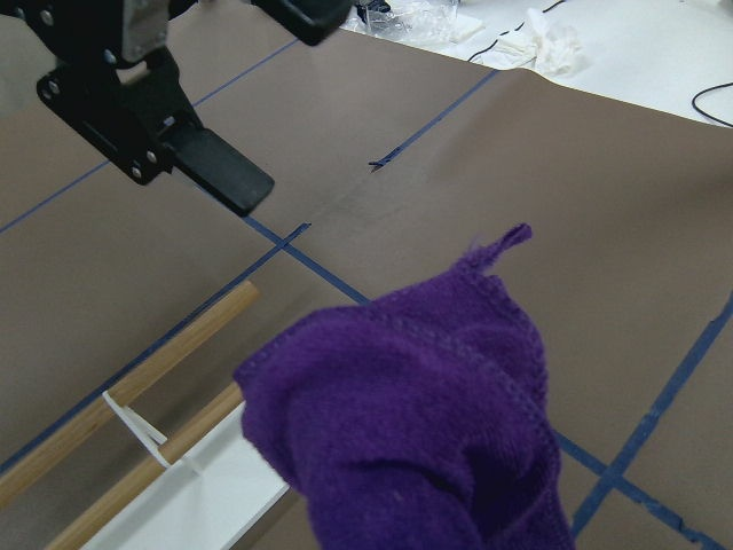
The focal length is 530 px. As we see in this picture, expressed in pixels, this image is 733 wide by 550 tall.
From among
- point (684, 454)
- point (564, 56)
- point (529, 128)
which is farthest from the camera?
point (564, 56)

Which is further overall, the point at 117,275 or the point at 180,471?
the point at 117,275

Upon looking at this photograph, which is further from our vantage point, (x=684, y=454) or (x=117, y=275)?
(x=117, y=275)

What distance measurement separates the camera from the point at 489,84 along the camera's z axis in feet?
2.379

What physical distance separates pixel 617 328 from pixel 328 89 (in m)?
0.567

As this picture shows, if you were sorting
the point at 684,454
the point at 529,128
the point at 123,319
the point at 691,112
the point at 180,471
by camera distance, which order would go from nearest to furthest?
the point at 684,454 < the point at 180,471 < the point at 123,319 < the point at 529,128 < the point at 691,112

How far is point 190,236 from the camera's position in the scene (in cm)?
65.9

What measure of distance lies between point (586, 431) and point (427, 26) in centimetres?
91.0

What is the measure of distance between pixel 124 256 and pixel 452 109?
466 millimetres

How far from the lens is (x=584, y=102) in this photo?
651 millimetres

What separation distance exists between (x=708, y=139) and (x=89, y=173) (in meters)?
0.835

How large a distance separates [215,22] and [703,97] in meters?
0.921

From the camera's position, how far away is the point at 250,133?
788 millimetres

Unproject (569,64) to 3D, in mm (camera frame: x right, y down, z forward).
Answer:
(337, -349, 885)

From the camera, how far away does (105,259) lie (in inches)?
26.43

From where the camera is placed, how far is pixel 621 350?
0.432 metres

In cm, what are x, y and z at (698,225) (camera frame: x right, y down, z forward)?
(30.8, -4.5, 49.3)

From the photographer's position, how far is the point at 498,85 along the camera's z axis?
71.8 centimetres

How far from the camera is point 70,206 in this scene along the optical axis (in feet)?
2.532

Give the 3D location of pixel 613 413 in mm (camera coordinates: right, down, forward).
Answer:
(186, 106, 400)

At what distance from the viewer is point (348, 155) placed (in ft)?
2.274

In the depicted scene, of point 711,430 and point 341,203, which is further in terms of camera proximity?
point 341,203

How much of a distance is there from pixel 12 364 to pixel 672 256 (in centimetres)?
69.1
